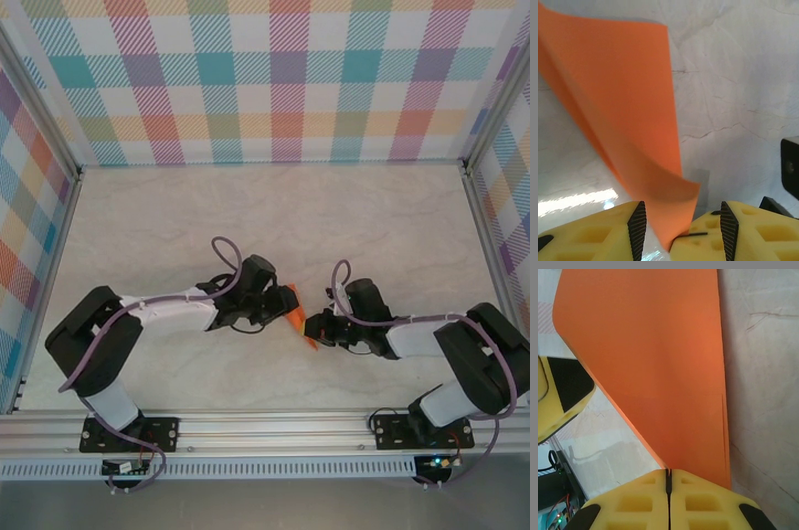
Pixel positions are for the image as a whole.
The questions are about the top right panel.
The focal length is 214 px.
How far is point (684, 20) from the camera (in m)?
0.135
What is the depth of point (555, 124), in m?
0.099
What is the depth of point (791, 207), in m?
0.351
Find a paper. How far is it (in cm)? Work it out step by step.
Position in the image: (619, 97)
Opposite edges: (582, 130), (671, 67)
Size in the image = √((671 - 582)² + (130 - 67)²) = 109 px
True size ≈ 6.4 cm
Distance = focal length × true size / size in the image = 214 × 6.4 / 109 = 12.6 cm
